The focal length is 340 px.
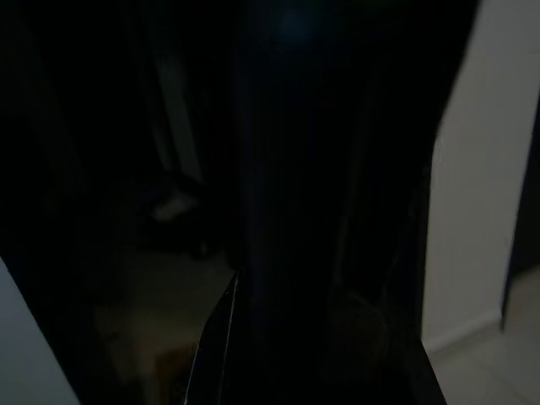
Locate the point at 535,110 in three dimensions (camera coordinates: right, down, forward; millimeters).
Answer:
(677, -228, 858)

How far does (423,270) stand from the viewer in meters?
0.901

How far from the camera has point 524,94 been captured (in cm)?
82.6

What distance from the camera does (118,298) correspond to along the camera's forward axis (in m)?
0.809

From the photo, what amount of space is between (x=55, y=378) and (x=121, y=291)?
20.2 centimetres

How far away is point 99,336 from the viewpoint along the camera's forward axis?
0.806m

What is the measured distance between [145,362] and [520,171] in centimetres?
109.7

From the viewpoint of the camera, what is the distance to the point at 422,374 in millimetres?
72

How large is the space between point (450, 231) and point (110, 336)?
2.919 feet

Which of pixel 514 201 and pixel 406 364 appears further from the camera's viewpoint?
pixel 514 201

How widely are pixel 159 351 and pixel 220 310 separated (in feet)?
2.948

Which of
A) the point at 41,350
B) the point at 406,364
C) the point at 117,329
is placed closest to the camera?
the point at 406,364

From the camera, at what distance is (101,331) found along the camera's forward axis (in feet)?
2.647

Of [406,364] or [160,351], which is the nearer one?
[406,364]

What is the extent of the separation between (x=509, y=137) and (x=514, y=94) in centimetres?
10.7

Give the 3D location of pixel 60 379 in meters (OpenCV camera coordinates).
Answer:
(-0.427, 0.370, 0.717)

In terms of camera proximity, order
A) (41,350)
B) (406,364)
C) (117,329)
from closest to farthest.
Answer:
(406,364)
(41,350)
(117,329)

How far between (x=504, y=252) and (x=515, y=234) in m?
0.061

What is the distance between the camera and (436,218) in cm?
86.2

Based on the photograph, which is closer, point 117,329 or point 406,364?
point 406,364

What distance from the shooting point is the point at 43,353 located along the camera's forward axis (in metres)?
0.683

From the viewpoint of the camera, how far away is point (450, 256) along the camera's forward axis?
3.040ft

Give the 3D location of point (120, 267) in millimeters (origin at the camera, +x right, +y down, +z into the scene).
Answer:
(-341, 155, 804)
